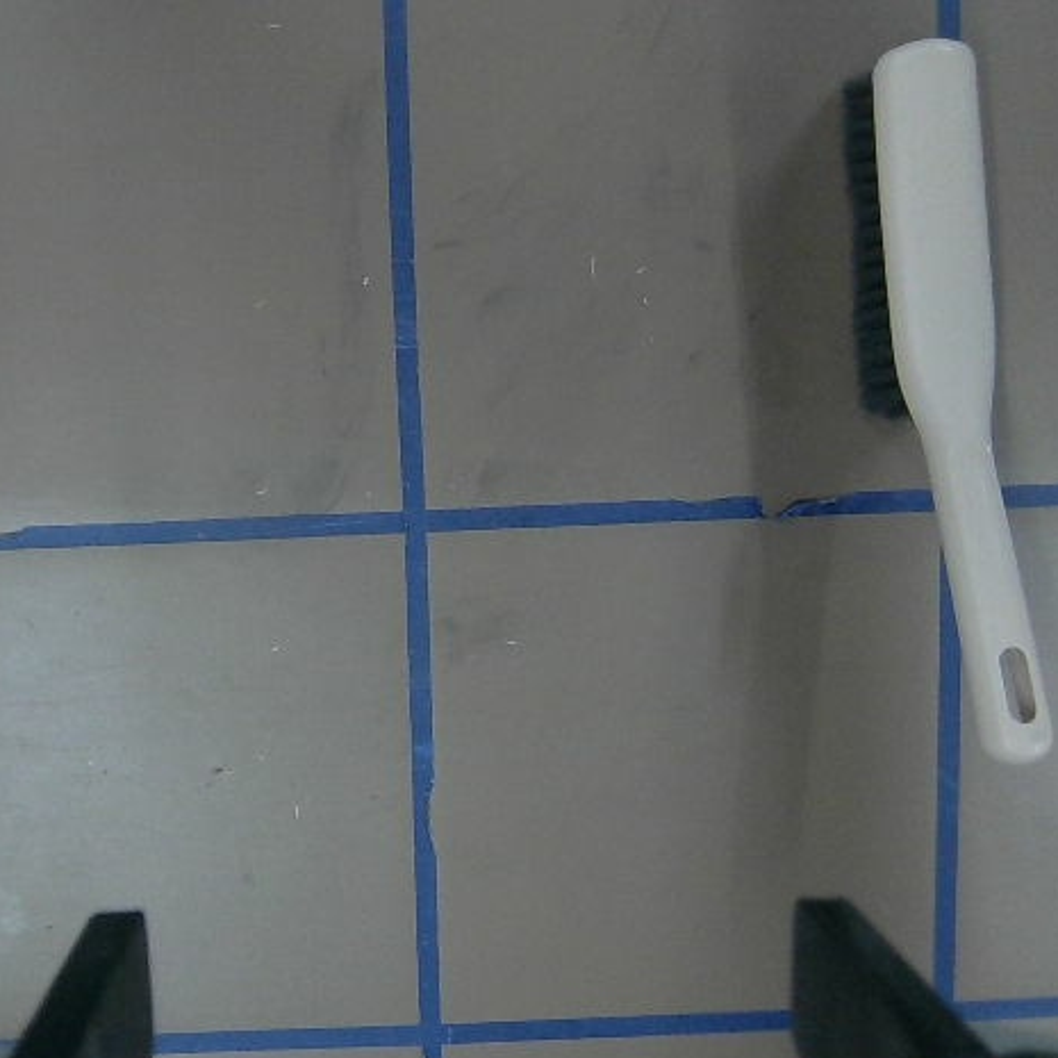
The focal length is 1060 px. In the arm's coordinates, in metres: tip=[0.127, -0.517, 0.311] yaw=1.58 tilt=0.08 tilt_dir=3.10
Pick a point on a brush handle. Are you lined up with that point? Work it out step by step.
Brush handle: at (999, 649)
Spot straight below the gripper: (416, 661)
Offset right in the image ≈ 0.216 m
Offset up in the image ≈ 0.010 m
Image right, in the arm's axes = (cos(yaw), sin(yaw)) = (cos(1.58), sin(1.58)) = (-0.009, 1.000)
Image up, in the arm's axes = (-sin(yaw), cos(yaw)) = (-1.000, -0.009)
Move = offset right · image right + offset up · image up = 0.216 · (-0.009, 1.000) + 0.010 · (-1.000, -0.009) = (-0.012, 0.216) m
New position = tip + move = (0.127, -0.517) + (-0.012, 0.216) = (0.115, -0.301) m
Length of the move = √((-0.012)² + 0.216²) = 0.216 m
Lined up (within 0.02 m)? 0.216 ≥ 0.02, so no
